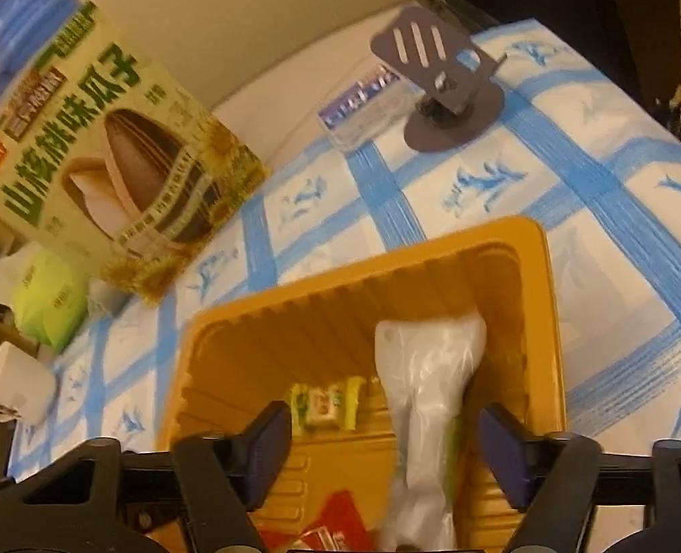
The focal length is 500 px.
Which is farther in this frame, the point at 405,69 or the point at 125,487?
the point at 405,69

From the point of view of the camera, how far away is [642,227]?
9.12 inches

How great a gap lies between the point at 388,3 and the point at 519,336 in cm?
100.3

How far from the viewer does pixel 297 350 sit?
28.7 centimetres

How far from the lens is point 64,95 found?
365 mm

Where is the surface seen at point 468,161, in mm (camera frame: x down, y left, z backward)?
(-82, -89, -342)

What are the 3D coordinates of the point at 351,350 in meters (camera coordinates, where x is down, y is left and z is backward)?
(0.041, -0.006, -0.275)

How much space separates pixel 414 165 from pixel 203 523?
0.340m

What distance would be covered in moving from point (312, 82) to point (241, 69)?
22.24 inches

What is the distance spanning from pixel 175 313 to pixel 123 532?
423mm

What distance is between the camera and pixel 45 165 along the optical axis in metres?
0.382

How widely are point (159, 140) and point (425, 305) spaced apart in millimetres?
310

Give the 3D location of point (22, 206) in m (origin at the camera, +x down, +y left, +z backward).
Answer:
(-0.063, 0.282, -0.381)

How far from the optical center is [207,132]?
45.1 cm

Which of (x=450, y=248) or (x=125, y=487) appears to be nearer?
(x=125, y=487)

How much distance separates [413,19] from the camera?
0.329 metres

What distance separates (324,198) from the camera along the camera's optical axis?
1.373ft

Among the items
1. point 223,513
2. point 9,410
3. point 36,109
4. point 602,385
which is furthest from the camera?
point 9,410

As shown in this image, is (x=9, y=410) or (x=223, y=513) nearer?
(x=223, y=513)

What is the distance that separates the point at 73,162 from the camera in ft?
1.300

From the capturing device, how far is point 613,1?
698mm

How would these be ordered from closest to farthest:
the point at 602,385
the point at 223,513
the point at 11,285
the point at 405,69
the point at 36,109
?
1. the point at 223,513
2. the point at 602,385
3. the point at 405,69
4. the point at 36,109
5. the point at 11,285

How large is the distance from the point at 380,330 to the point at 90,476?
0.600ft
